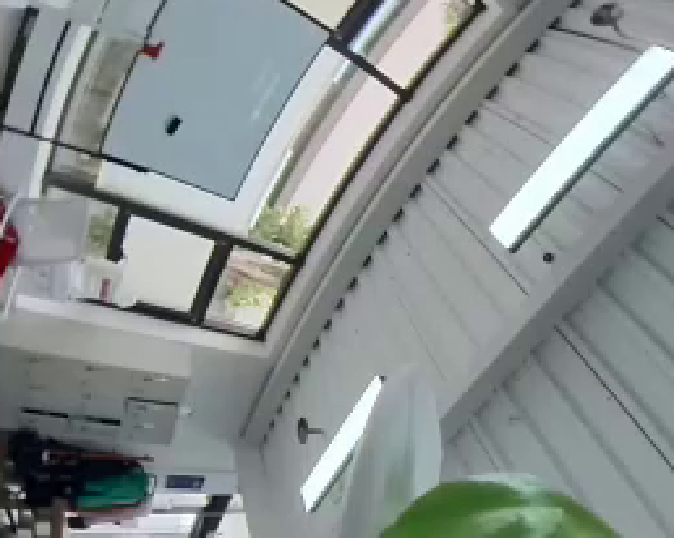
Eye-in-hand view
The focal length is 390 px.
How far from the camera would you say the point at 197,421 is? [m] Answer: Somewhere near 2.771 metres.
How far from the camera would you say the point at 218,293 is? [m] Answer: Somewhere near 3.106 metres.
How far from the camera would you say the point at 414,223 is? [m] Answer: Somewhere near 2.974 metres.
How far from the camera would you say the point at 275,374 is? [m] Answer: Somewhere near 3.345 metres.
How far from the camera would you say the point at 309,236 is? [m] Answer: Somewhere near 3.129 metres.
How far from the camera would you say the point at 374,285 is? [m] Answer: Somewhere near 3.100 metres.
